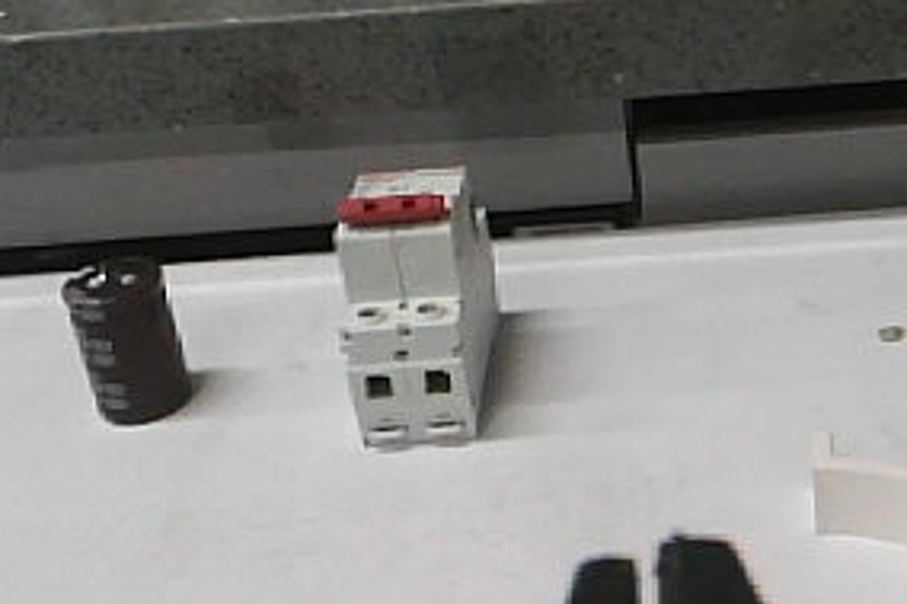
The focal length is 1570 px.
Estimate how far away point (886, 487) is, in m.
0.41
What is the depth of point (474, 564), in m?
0.43
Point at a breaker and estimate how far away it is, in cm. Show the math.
Location: (413, 231)
Endpoints: (409, 170), (427, 438)
Size in the image = sqrt((427 - 409)^2 + (438 - 170)^2) = 269 px
Actual size ≈ 8.2 cm
Depth = focal length * actual size / size in the image = 1570 * 8.2 / 269 = 47.9 cm
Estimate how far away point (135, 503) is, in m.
0.47
